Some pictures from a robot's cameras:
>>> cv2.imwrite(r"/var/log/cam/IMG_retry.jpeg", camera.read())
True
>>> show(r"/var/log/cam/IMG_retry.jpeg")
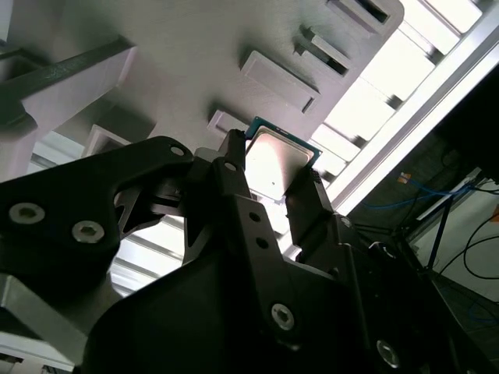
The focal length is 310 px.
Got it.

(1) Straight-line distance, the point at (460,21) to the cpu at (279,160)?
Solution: 6.8 inches
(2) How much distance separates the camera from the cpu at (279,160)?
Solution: 5.9 inches
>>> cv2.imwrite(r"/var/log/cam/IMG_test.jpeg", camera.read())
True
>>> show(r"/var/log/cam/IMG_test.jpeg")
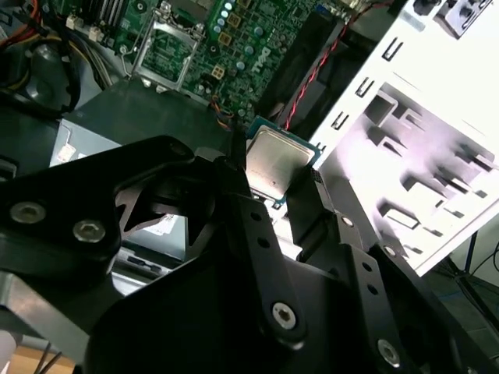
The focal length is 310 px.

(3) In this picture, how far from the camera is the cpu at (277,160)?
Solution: 6.0 inches
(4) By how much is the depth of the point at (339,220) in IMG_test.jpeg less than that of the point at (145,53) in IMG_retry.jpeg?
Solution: 3.6 inches
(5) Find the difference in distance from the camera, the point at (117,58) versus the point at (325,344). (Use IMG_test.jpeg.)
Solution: 9.7 inches
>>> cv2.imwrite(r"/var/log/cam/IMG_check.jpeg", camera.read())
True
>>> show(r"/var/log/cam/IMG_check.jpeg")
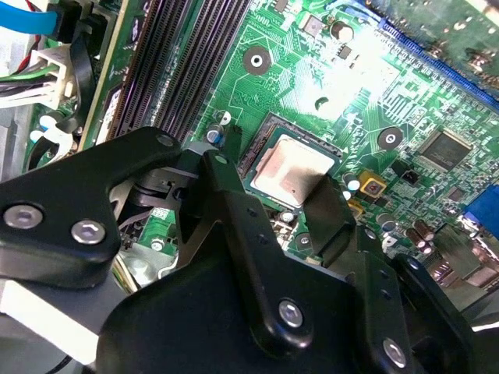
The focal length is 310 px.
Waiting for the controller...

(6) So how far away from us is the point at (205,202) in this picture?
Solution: 4.0 inches
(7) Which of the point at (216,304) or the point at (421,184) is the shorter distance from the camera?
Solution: the point at (216,304)
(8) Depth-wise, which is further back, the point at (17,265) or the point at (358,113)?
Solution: the point at (358,113)
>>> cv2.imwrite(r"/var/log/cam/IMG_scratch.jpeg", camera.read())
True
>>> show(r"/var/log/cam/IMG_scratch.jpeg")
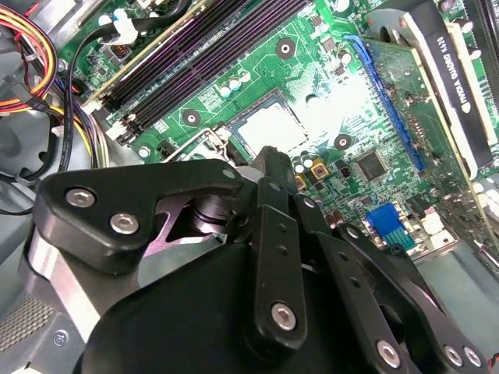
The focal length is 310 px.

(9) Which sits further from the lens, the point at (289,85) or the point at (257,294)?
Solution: the point at (289,85)
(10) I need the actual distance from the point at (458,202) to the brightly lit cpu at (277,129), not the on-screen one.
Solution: 4.7 inches
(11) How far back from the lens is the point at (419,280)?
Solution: 6.9 inches
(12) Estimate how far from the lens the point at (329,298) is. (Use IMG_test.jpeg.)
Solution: 3.2 inches
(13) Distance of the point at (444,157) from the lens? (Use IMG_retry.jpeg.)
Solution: 48.1 inches
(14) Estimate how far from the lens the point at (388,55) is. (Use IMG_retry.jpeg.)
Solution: 8.6 inches
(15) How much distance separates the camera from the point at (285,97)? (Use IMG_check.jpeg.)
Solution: 5.5 inches
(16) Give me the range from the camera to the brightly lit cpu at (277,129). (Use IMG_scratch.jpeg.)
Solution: 8.1 inches
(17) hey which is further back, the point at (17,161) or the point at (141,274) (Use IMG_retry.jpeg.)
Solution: the point at (141,274)
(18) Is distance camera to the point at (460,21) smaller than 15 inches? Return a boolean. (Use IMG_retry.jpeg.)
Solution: true
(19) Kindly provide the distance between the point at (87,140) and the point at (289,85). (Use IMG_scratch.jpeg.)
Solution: 5.5 inches
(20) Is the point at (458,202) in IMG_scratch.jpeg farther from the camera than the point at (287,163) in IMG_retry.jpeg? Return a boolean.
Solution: true
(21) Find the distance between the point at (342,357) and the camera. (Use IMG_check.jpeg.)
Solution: 2.7 inches
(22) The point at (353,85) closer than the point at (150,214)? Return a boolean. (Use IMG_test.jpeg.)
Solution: false
